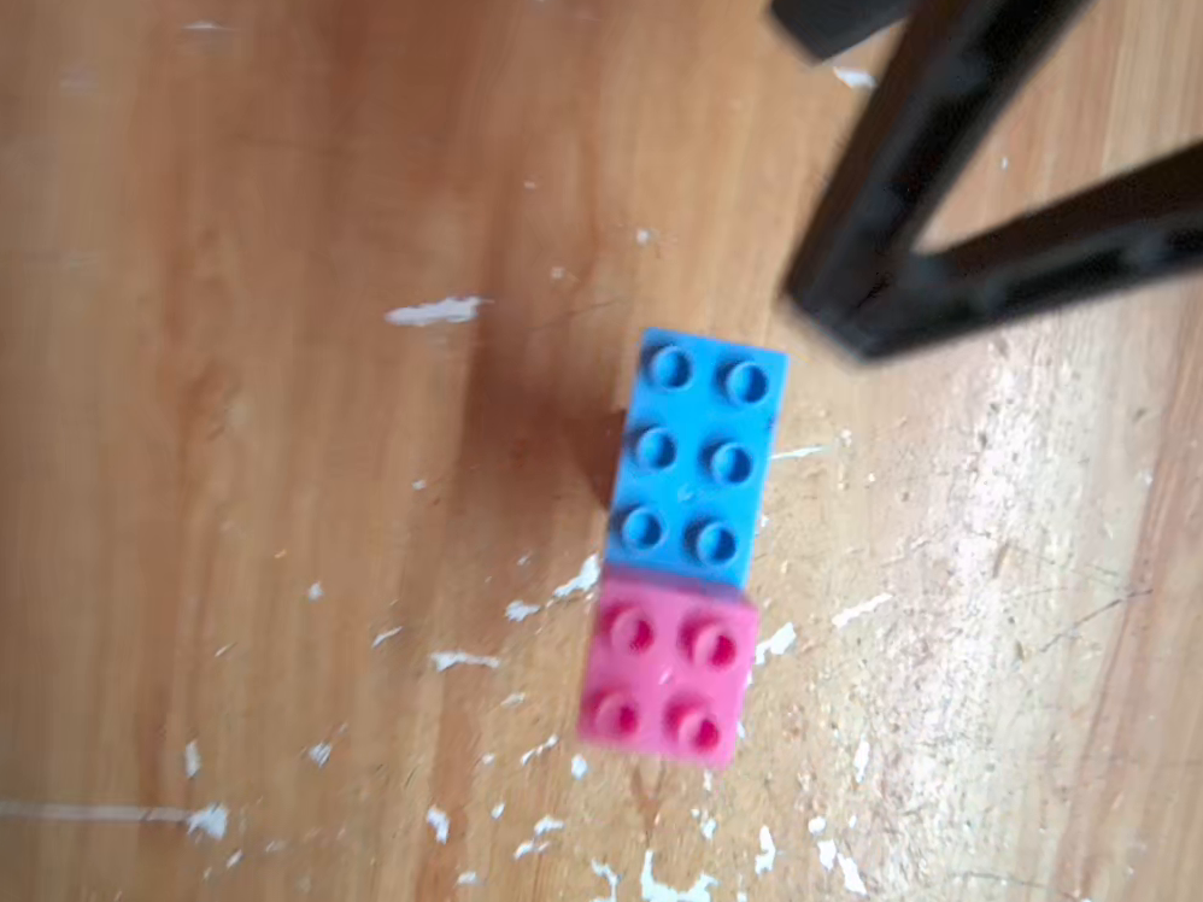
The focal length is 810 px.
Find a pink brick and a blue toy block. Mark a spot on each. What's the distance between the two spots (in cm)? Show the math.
Pink brick: at (670, 656), depth ~ 15.8 cm
Blue toy block: at (702, 420), depth ~ 16.8 cm
Gap in the image plane ~ 4.5 cm
Depth gap = 16.8 - 15.8 = 1.0 cm
Straight-line distance = sqrt(gap in the image plane**2 + depth gap**2) = sqrt(4.5**2 + 1.0**2) = 4.6 cm
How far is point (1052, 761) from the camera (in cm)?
25.9
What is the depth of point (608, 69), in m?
0.243
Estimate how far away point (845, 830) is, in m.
0.264
